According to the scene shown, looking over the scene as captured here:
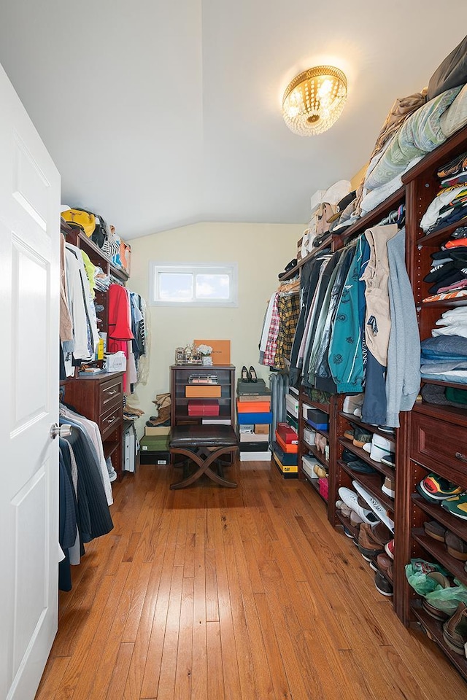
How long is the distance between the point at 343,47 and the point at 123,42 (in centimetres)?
104

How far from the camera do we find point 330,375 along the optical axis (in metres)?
1.85

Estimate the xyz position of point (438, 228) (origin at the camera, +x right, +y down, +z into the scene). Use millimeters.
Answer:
(781, -462, 1300)

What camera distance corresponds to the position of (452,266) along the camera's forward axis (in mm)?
1281

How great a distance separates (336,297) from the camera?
187 centimetres

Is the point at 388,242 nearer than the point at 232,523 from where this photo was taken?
Yes

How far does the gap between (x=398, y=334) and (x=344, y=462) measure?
42.5 inches

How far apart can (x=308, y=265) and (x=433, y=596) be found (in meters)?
2.04

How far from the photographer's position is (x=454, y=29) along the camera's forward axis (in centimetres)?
156

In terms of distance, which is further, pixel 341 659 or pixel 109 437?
pixel 109 437

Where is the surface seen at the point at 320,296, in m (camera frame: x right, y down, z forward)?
(0.55, -0.34, 2.14)

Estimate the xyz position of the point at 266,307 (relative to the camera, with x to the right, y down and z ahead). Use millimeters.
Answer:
(384, -494, 3957)

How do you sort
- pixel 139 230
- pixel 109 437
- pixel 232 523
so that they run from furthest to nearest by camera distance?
pixel 139 230
pixel 109 437
pixel 232 523

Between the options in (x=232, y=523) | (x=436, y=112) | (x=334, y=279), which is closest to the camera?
(x=436, y=112)

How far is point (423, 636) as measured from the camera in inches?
55.1

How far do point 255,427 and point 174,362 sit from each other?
1.17m

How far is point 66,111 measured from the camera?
182cm

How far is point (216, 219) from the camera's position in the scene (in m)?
3.83

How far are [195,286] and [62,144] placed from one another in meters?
2.05

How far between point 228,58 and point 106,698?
2753mm

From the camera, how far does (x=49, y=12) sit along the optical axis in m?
1.34

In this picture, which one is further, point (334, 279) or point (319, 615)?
point (334, 279)

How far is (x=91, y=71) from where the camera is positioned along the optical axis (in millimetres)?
1640
